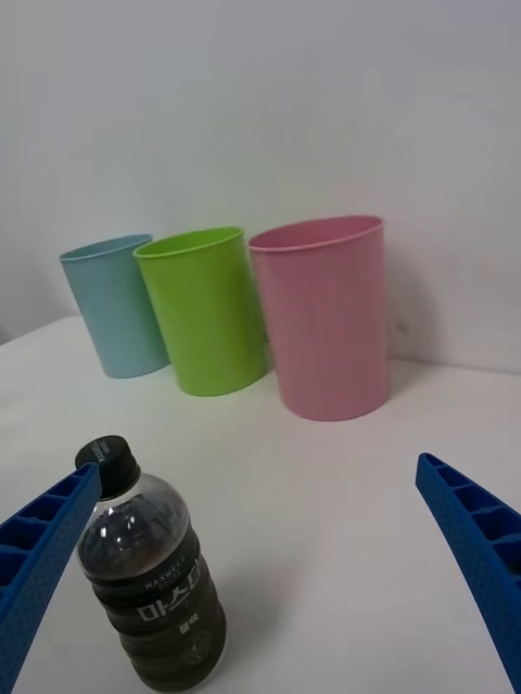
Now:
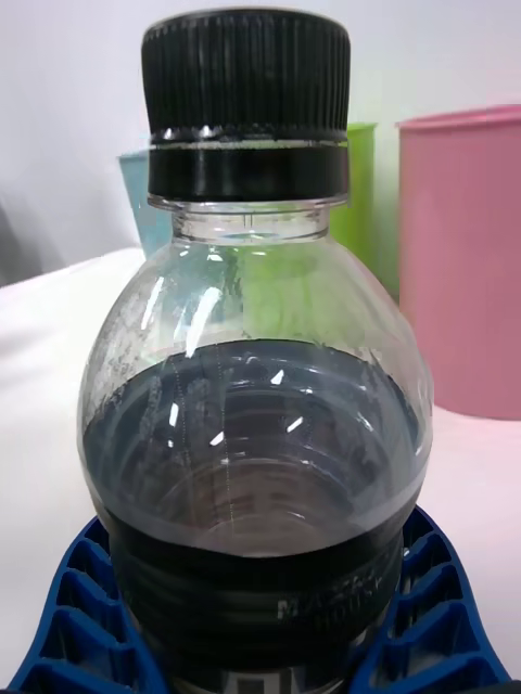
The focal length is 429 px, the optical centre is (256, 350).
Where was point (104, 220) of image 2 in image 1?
[46, 289]
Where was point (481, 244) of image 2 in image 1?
[301, 311]
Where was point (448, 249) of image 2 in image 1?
[286, 315]
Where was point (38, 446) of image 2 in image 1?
[19, 480]
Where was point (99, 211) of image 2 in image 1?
[41, 282]
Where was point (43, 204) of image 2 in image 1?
out of view
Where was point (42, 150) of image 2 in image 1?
out of view
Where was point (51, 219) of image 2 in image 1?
out of view
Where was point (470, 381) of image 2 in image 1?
[316, 395]
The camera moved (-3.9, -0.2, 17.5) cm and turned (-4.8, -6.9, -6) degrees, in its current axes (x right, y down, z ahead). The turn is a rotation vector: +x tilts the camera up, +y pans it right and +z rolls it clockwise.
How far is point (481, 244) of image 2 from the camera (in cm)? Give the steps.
Same point in image 1: (301, 311)
Lens distortion: small
Corrected for the turn = (301, 311) rotated by (4.8, 6.9, 6) degrees = (361, 281)
Disparity in x = 361 - 481 = -120 px
Pixels from centre = 361 - 256 = 105 px
Depth = (focal length * move right - pixels from centre * move ahead) / disparity = (429 * (-3.9) - 105 * 17.5) / (-120) = (-1673.1 - 1837.5) / (-120) = -3510.6 / (-120) = 29.3 cm
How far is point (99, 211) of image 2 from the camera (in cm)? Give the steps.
Same point in image 1: (41, 282)
Lens distortion: small
Corrected for the turn = (41, 282) rotated by (4.8, 6.9, 6) degrees = (109, 230)
Disparity in y = 230 - 211 = 19 px
Pixels from centre = 230 - 350 = -120 px
Depth = (focal length * move down - pixels from centre * move ahead) / disparity = (429 * (-0.2) - (-120) * 17.5) / 19 = (-85.8 - (-2100)) / 19 = 2014.2 / 19 = 106.0 cm
